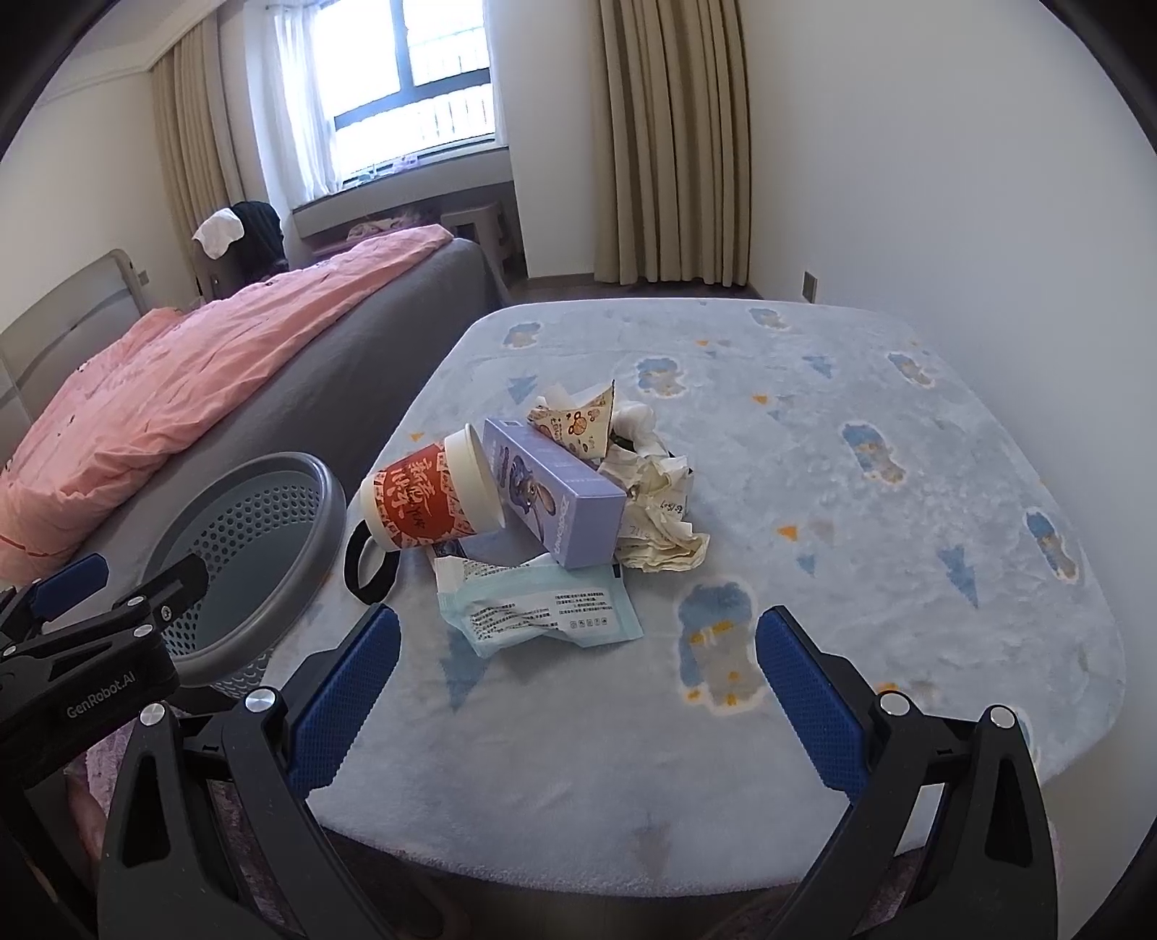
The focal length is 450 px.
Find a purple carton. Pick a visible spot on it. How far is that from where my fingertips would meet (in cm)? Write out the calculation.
Where the fingertips would meet: pixel (583, 606), depth: about 12.9 cm
Purple carton: pixel (572, 507), depth: about 22.7 cm
Forward = object depth - fingertip depth = 22.7 - 12.9 = 9.8 cm
Right of the fingertips: about -0.5 cm
Down from the fingertips: about -2.5 cm
Straight-line distance = sqrt(forward^2 + right^2 + down^2) = sqrt(9.8^2 + (-0.5)^2 + (-2.5)^2) = 10.1 cm
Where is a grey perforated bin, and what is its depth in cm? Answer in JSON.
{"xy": [267, 526], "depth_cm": 43.1}
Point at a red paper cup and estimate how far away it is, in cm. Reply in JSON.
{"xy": [440, 494], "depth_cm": 25.0}
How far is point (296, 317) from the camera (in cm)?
61.6
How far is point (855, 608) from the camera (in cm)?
23.4
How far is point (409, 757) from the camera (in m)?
0.195
